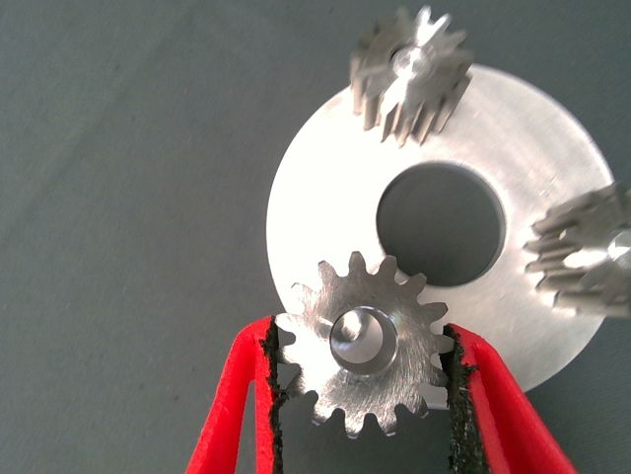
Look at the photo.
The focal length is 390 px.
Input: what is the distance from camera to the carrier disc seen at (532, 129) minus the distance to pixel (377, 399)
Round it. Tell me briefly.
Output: 7 cm more distance.
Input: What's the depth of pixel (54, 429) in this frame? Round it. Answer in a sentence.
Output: It's roughly 15 cm from the lens.
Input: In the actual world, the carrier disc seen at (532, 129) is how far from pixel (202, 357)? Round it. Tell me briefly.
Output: 16 cm or so.
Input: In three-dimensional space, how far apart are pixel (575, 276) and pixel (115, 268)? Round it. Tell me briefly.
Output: About 17 cm, straight-line.
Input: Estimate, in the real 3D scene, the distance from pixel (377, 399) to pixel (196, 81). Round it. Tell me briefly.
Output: Roughly 15 cm.
